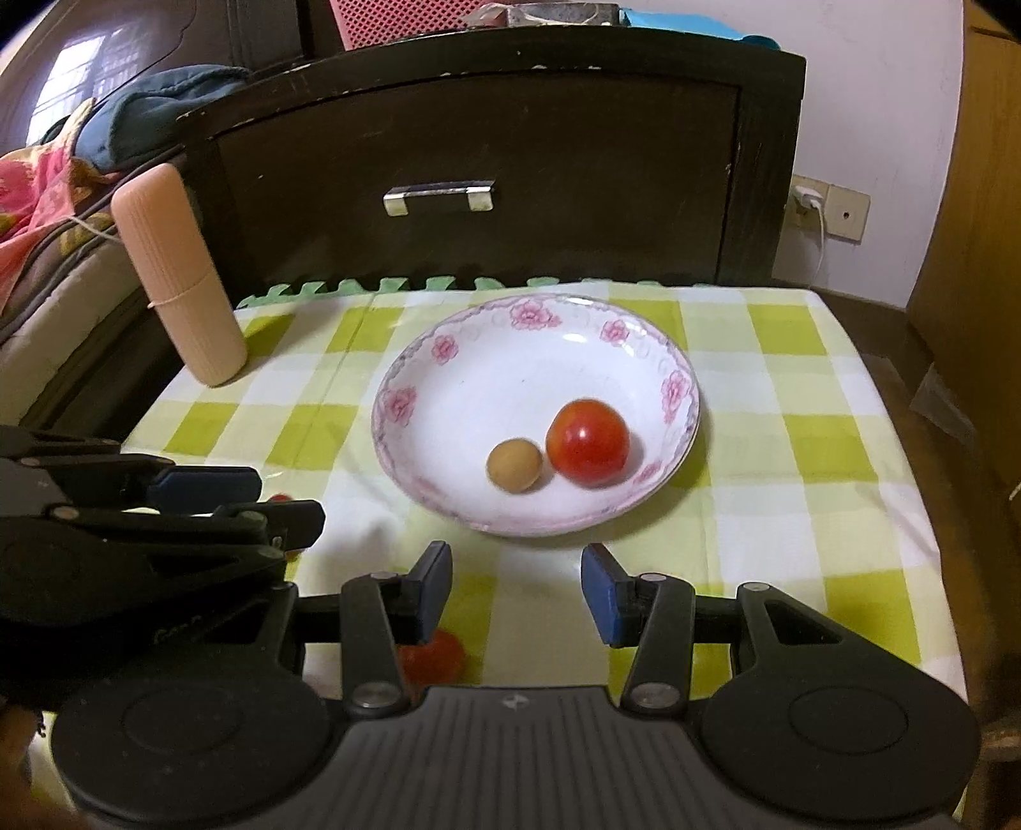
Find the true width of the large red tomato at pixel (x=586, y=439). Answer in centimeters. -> 4.1 cm
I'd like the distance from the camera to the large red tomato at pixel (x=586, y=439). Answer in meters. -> 0.226 m
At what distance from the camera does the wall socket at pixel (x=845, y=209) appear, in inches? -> 22.8 in
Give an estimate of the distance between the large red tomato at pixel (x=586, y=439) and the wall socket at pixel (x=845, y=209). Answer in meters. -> 0.740 m
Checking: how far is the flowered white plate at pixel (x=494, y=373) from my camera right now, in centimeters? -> 31.2 cm
